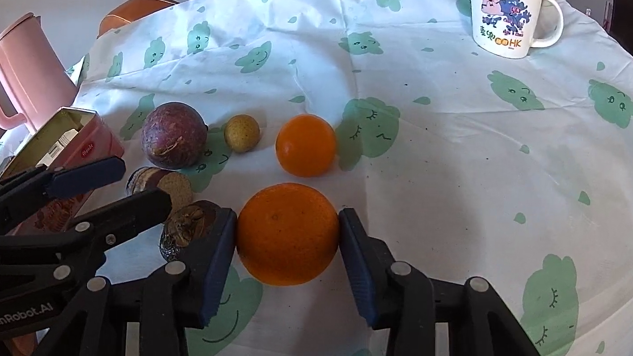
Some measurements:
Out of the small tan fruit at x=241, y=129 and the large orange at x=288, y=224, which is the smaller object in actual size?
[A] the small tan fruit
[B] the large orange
[A] the small tan fruit
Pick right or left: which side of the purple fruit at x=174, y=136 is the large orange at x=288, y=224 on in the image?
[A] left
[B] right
[B] right
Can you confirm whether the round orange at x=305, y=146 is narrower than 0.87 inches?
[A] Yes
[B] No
[B] No
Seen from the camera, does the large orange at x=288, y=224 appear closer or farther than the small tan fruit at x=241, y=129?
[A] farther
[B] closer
[B] closer
